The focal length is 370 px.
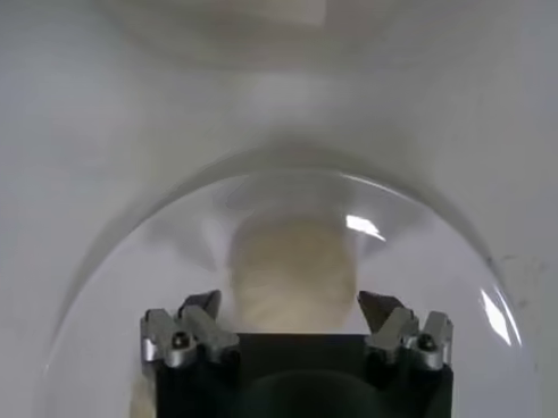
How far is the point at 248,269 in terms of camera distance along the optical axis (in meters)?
0.247

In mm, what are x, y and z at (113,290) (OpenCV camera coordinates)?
(-103, 51, 229)

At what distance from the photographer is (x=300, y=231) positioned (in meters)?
0.253

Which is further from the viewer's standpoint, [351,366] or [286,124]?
[286,124]

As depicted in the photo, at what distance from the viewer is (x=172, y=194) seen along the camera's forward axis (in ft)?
0.819

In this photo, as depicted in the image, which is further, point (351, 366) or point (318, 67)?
point (318, 67)

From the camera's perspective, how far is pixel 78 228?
0.789 ft

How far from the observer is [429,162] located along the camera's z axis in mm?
275

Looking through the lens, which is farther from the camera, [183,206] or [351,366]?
[183,206]

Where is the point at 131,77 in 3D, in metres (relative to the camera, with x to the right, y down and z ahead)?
(-0.102, -0.090, 0.253)

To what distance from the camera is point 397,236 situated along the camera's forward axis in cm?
25.9

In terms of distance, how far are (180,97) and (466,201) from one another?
220 mm

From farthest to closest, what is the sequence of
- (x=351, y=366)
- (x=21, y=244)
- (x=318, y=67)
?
(x=318, y=67) → (x=21, y=244) → (x=351, y=366)

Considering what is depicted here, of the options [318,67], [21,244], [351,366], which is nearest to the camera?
[351,366]

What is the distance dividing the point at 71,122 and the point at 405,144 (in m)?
0.234

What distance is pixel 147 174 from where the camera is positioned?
0.817 feet

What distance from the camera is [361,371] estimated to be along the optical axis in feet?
0.464

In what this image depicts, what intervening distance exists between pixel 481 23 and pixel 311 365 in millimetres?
291

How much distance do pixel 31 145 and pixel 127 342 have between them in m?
0.143

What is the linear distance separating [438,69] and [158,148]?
214 millimetres

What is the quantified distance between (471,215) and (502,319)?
7.6 centimetres

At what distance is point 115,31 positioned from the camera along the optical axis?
0.835ft

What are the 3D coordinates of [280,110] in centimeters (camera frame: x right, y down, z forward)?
(0.1, -6.9, 26.4)
